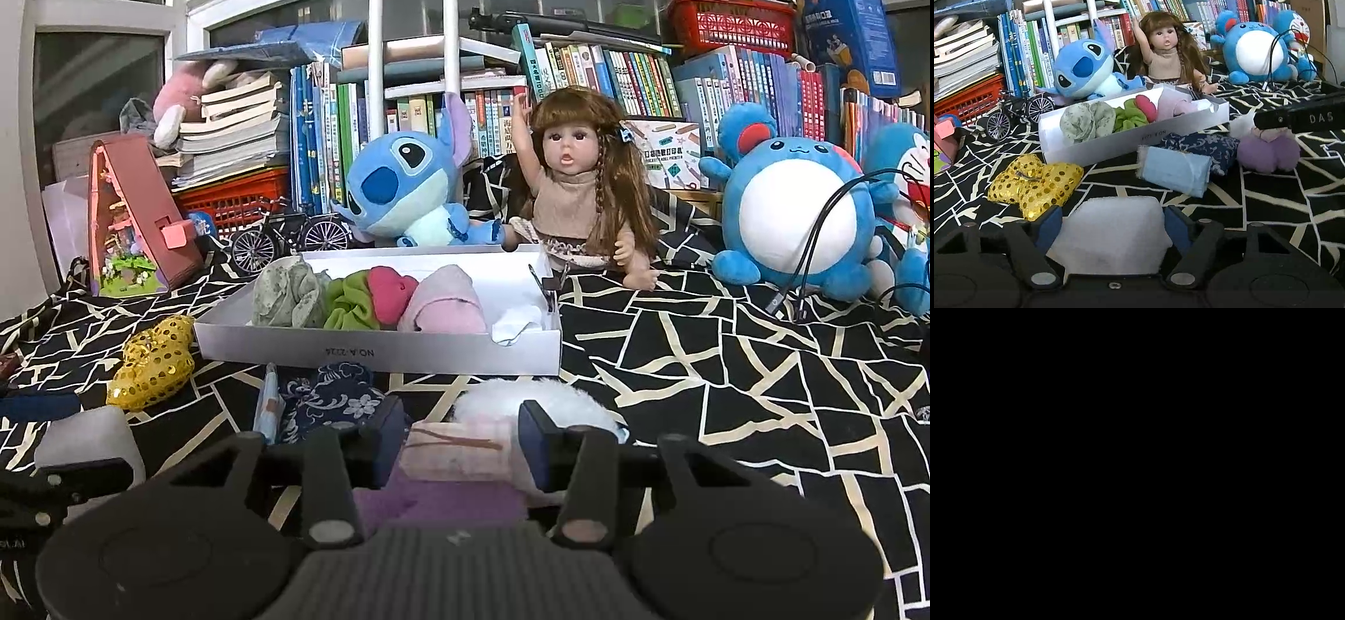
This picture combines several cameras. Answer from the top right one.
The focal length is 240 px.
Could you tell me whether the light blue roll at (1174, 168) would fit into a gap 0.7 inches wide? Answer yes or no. No
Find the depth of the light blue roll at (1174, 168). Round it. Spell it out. Nine inches
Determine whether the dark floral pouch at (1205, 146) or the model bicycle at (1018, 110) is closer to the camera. The dark floral pouch
